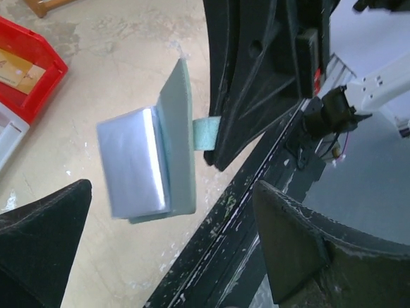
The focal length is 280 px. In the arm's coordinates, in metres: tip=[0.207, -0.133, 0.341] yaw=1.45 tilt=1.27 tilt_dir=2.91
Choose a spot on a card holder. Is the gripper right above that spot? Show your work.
Card holder: pixel (179, 121)
Spot straight below the gripper: (143, 211)
Error right in the picture ≈ 0.011 m
Error up in the picture ≈ 0.052 m
Picture right, in the arm's axes = (cos(yaw), sin(yaw)) = (cos(1.45), sin(1.45)) = (0.121, 0.993)
Picture up, in the arm's axes = (-sin(yaw), cos(yaw)) = (-0.993, 0.121)
Move = error right · picture right + error up · picture up = 0.011 · (0.121, 0.993) + 0.052 · (-0.993, 0.121) = (-0.050, 0.017) m
New position = tip + move = (0.207, -0.133) + (-0.050, 0.017) = (0.157, -0.116) m
Distance to move = √((-0.050)² + 0.017²) = 0.053 m
Lined up (within 0.02 m)? 0.053 ≥ 0.02, so no
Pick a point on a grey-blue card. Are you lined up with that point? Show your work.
Grey-blue card: pixel (131, 163)
Spot straight below the gripper: (143, 211)
Error right in the picture ≈ -0.013 m
Error up in the picture ≈ 0.038 m
Picture right, in the arm's axes = (cos(yaw), sin(yaw)) = (cos(1.45), sin(1.45)) = (0.121, 0.993)
Picture up, in the arm's axes = (-sin(yaw), cos(yaw)) = (-0.993, 0.121)
Move = error right · picture right + error up · picture up = -0.013 · (0.121, 0.993) + 0.038 · (-0.993, 0.121) = (-0.039, -0.008) m
New position = tip + move = (0.207, -0.133) + (-0.039, -0.008) = (0.168, -0.141) m
Distance to move = √((-0.039)² + (-0.008)²) = 0.040 m
Lined up (within 0.02 m)? 0.040 ≥ 0.02, so no
